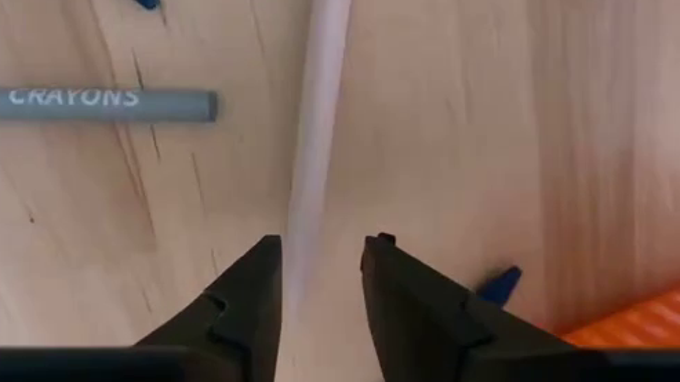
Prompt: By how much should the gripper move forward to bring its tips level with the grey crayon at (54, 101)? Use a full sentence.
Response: Looking down the gripper's axis, the fingertips are behind the grey crayon at (54, 101) by 1.7 cm.

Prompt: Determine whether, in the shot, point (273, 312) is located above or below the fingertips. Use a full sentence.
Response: Point (273, 312) appears below the fingertips in the shot.

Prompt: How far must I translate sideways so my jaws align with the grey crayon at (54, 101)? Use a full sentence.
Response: Measured sideways from the fingers, the position of the grey crayon at (54, 101) is 6.9 cm left.

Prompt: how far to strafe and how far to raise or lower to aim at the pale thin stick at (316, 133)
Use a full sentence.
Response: To center the pale thin stick at (316, 133) on the tool axis, the gripper moves 0.2 cm left and 2.4 cm up.

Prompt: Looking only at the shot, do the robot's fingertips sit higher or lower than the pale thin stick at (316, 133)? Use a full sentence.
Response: The robot's fingertips are lower in the shot.

